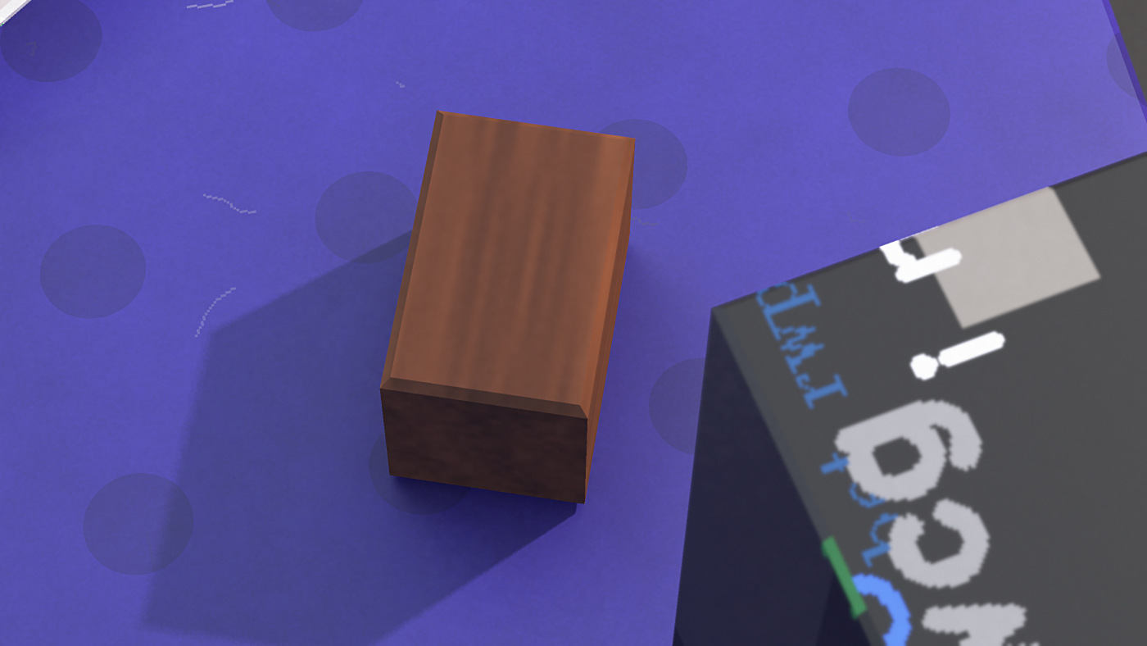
how far is it the block located at (508, 307) to the spot at (407, 462)
(Unit: m)
about 0.037 m
depth of the spot at (761, 421)
(Unit: m)
about 0.255 m
What's the depth of the block located at (508, 307) in this frame? (Unit: m)
about 0.472 m
